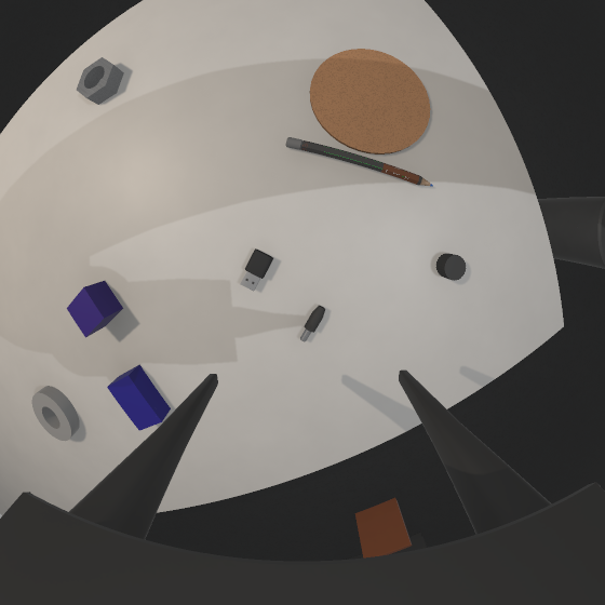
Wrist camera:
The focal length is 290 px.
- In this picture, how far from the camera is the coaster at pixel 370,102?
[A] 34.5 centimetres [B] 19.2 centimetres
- [B] 19.2 centimetres
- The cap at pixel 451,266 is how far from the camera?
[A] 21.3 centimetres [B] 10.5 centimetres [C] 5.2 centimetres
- [A] 21.3 centimetres
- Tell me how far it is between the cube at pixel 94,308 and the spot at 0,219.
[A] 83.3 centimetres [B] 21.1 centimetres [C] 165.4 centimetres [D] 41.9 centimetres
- [B] 21.1 centimetres
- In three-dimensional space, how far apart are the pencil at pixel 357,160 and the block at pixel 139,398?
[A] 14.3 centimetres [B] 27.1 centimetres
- [B] 27.1 centimetres
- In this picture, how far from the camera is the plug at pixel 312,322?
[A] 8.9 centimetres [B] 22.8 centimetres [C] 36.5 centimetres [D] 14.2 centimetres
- [B] 22.8 centimetres
